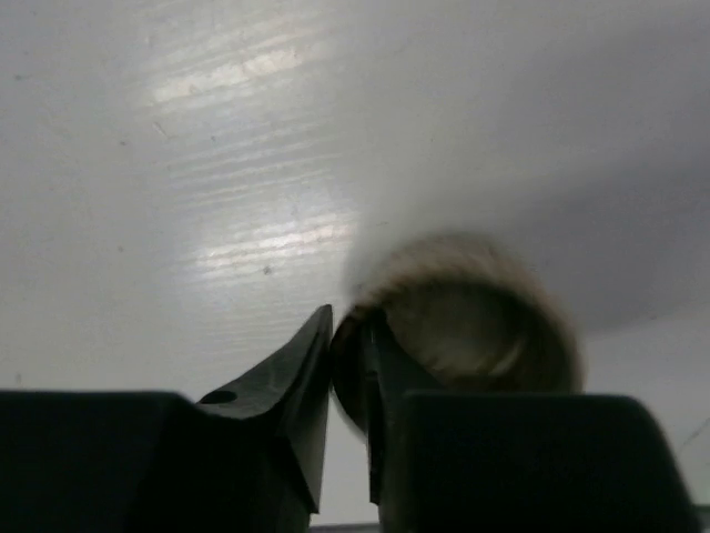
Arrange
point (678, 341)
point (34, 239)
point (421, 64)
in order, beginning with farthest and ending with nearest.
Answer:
1. point (34, 239)
2. point (678, 341)
3. point (421, 64)

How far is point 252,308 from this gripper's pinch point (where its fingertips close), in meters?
0.044

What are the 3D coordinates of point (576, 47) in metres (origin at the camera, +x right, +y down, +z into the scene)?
(0.060, -0.062, 0.122)

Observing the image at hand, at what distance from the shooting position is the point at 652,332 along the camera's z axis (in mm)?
151

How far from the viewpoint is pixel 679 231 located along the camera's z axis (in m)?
0.137

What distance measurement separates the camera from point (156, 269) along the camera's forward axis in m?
0.171

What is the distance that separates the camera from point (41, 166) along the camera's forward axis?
0.529 ft

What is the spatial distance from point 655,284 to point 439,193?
0.079 metres

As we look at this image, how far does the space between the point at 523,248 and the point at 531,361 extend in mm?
41

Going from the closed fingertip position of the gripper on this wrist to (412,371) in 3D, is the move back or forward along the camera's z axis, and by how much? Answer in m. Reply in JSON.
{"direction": "back", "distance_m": 0.058}

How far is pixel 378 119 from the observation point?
0.452ft

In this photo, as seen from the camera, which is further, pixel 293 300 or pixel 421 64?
pixel 293 300

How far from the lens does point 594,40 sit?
12.1 centimetres

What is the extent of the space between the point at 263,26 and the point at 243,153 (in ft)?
0.131

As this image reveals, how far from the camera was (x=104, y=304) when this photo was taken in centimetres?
18.1

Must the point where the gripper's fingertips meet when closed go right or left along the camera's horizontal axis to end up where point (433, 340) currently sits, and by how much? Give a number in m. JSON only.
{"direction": "right", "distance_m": 0.032}

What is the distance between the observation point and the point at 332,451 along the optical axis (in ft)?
0.634

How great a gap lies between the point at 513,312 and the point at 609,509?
0.431 ft

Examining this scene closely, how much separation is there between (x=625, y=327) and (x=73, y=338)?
224 millimetres

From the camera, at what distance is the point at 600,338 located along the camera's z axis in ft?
0.506

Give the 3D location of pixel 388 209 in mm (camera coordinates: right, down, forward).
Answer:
(9, -19, 148)

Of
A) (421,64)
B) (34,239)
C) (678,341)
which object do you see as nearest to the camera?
(421,64)

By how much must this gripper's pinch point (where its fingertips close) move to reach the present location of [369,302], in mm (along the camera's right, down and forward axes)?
(7, -5, 2)

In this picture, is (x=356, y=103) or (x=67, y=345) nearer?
(x=356, y=103)

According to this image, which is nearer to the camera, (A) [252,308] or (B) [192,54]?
(B) [192,54]

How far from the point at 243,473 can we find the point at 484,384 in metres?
0.125

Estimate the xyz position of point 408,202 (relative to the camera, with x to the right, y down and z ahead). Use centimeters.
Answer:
(1.5, -2.1, 14.6)
